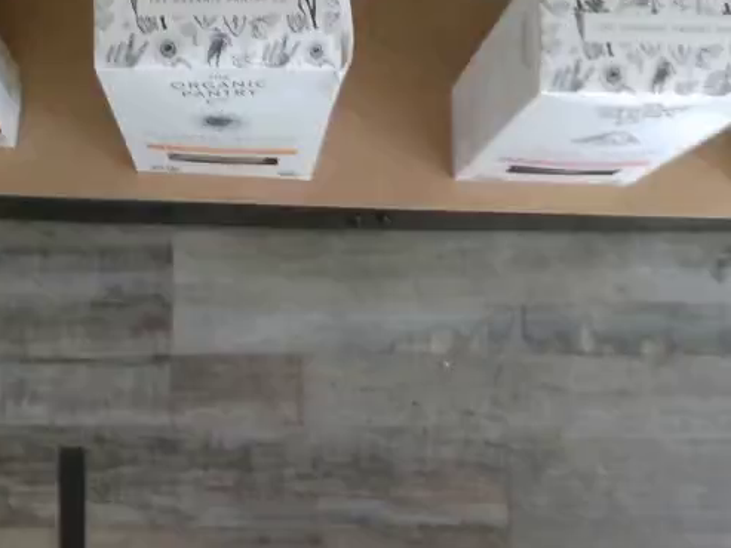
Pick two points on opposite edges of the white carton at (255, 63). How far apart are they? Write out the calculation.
Actual size: about 12.1 cm
Edges: (95, 56), (347, 67)
Size in the image = sqrt((347 - 95)^2 + (67 - 56)^2) = 252 px
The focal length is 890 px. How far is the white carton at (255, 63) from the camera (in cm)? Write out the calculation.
Depth = focal length * actual size / size in the image = 890 * 12.1 / 252 = 42.7 cm
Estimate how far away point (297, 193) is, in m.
0.613
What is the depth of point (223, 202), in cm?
61.1
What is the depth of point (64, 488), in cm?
64.9
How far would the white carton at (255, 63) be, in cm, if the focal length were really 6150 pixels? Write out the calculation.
Depth = focal length * actual size / size in the image = 6150 * 12.1 / 252 = 295.3 cm
